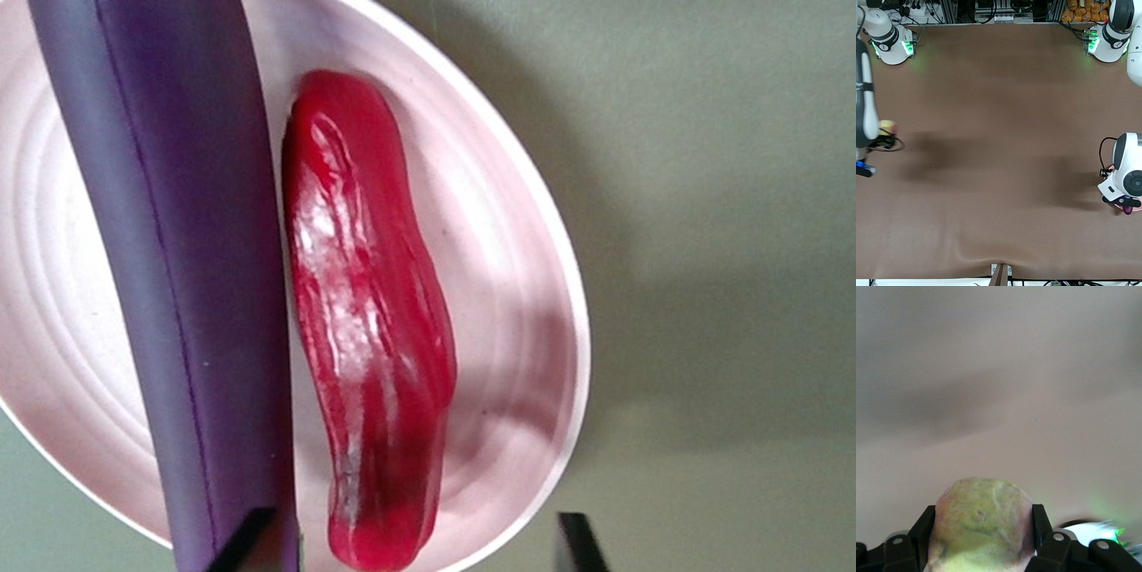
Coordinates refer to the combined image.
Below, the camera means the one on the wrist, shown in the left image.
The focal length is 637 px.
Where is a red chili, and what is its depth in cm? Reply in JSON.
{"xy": [368, 333], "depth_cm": 14.3}
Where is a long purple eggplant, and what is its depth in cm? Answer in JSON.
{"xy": [168, 218], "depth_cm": 12.3}
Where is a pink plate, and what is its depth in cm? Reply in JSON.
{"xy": [527, 275], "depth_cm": 15.4}
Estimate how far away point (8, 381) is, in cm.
20.6
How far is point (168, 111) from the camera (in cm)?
11.4
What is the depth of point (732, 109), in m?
0.142
